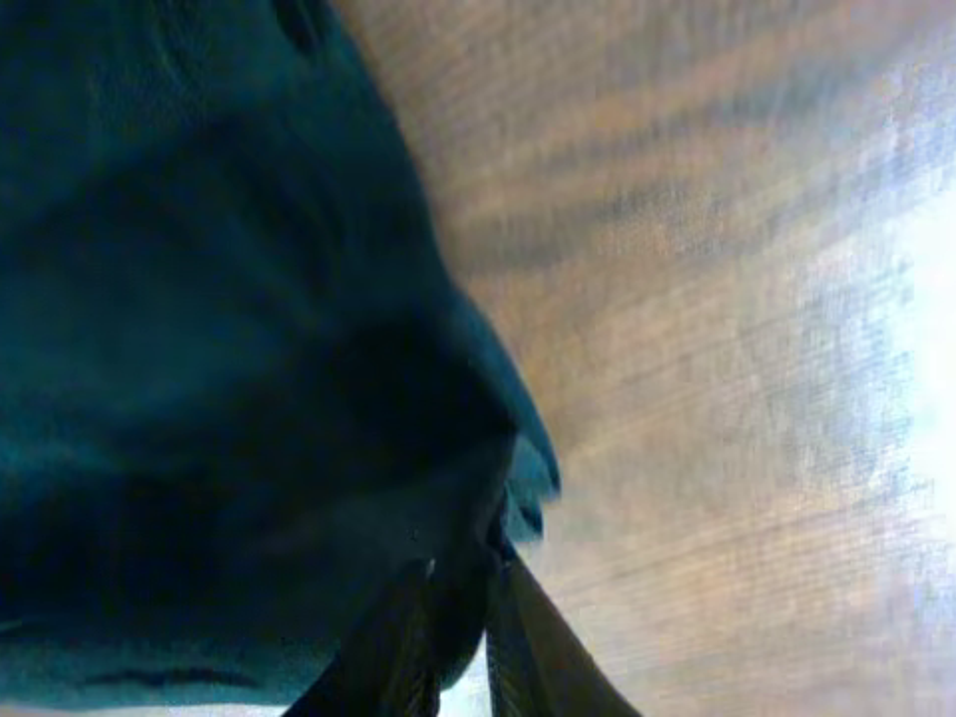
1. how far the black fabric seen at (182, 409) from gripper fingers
around 9.9cm
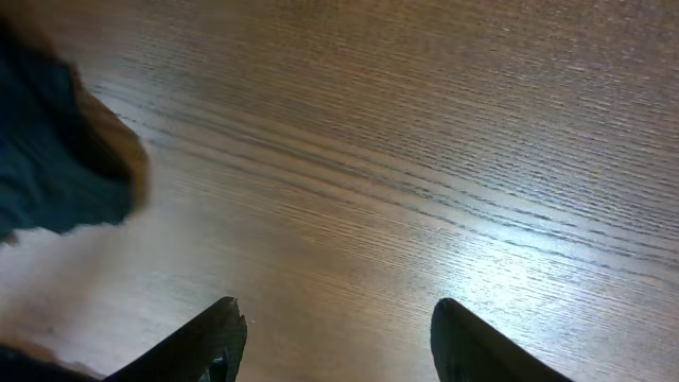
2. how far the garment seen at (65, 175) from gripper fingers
around 23.7cm
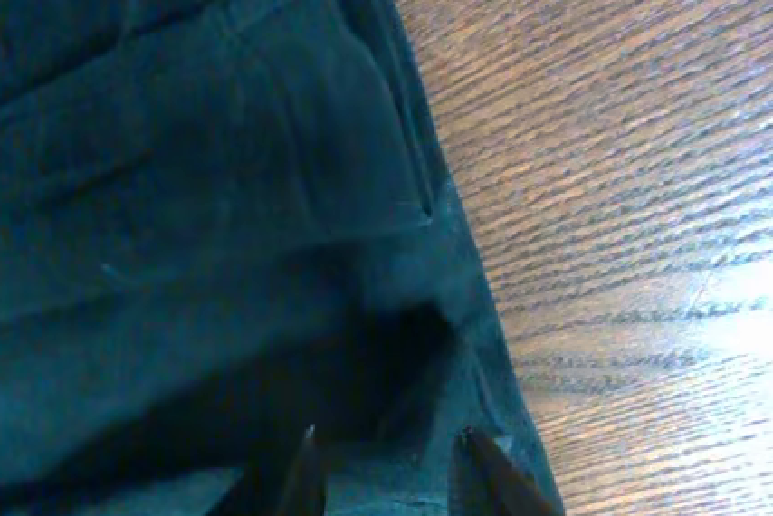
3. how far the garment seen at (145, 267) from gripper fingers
around 8.5cm
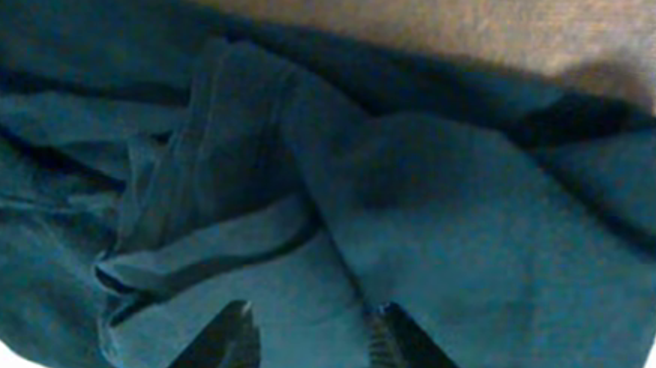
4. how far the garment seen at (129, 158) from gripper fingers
around 11.0cm
